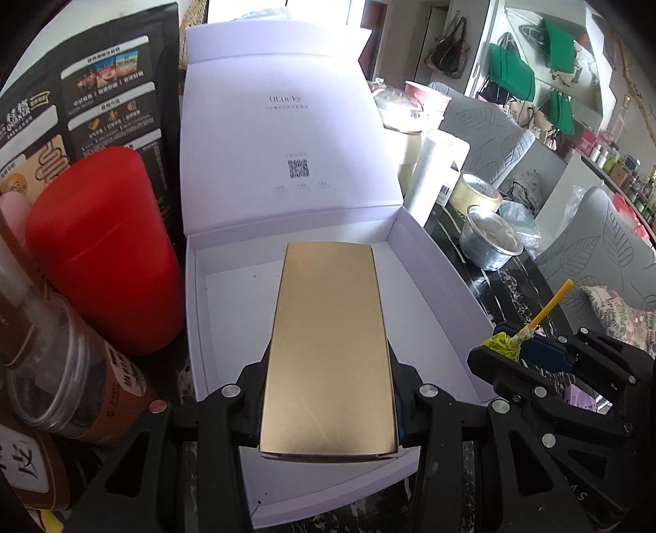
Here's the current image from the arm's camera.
<question>How much distance separates the camera from point <176, 112>? Tell me briefly.</question>
<answer>About 17.1 cm from the camera.</answer>
<question>Looking at this photo, is point <372, 446> farther from the camera than point <438, 175>?</question>
<answer>No</answer>
<question>please estimate depth for point <183, 171>
Tell me briefly.</question>
<answer>Close to 18.7 cm.</answer>
<question>What depth does the camera see point <164, 243> at? Tell me briefly.</question>
<answer>The camera is 15.6 cm from point <164, 243>.</answer>
<question>how far away is point <290, 328> from the camera in this shot
Tell me briefly.</question>
<answer>Roughly 9.4 cm.</answer>
<question>Measure the straight-line distance from point <176, 112> to point <183, 171>. Tell me briefly.</question>
<answer>That's roughly 6.6 cm.</answer>
<question>At what distance from the camera does point <375, 374> appear? Tell me briefly.</question>
<answer>Approximately 8.2 cm.</answer>
